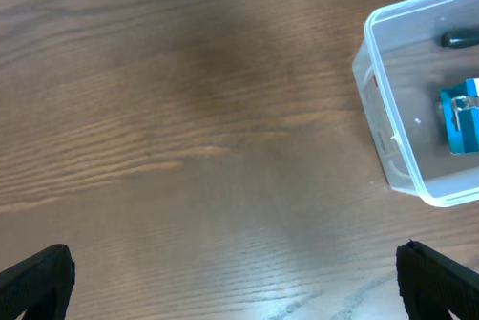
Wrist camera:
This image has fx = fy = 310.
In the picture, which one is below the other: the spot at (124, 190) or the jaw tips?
The jaw tips.

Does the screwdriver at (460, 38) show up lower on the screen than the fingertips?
No.

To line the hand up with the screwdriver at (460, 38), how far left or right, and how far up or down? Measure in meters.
Right: 0.245 m, up: 0.030 m.

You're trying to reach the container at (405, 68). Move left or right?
Right.

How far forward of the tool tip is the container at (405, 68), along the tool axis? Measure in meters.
Approximately 0.308 m.

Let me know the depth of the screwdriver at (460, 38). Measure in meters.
Approximately 0.352 m.

